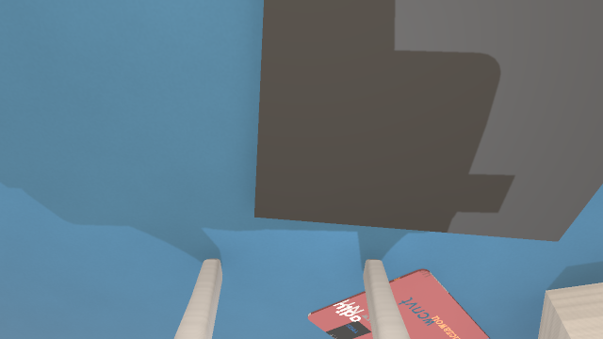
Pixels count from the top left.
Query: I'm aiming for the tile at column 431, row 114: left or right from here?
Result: Right.
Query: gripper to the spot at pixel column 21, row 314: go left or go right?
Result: Left.
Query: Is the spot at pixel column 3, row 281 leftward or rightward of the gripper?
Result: Left.
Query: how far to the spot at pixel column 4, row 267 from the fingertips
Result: 4 inches.
